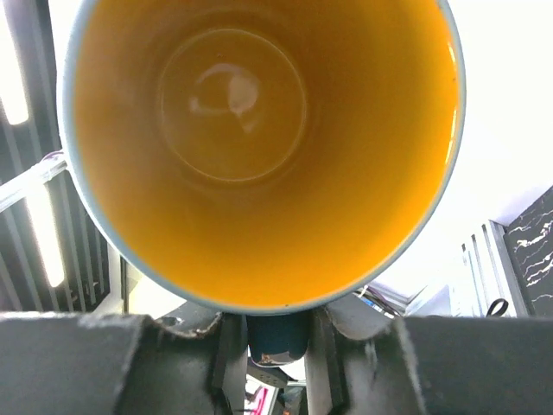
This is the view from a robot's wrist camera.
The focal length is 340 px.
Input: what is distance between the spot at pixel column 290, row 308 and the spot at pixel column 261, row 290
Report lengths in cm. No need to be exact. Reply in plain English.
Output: In the real scene, the spot at pixel column 290, row 308 and the spot at pixel column 261, row 290 are separated by 1 cm, point to point.
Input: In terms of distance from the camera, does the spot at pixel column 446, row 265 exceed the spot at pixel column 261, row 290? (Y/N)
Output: Y.
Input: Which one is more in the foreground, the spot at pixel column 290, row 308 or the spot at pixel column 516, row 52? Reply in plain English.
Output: Comparing how far the spot at pixel column 290, row 308 and the spot at pixel column 516, row 52 are from the camera, the nearer is the spot at pixel column 290, row 308.
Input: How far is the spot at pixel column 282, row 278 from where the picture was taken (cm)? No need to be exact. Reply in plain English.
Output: From the lens, the spot at pixel column 282, row 278 is about 9 cm away.
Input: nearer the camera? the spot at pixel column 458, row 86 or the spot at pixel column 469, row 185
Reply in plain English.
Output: Out of the spot at pixel column 458, row 86 and the spot at pixel column 469, row 185, closest to the camera is the spot at pixel column 458, row 86.
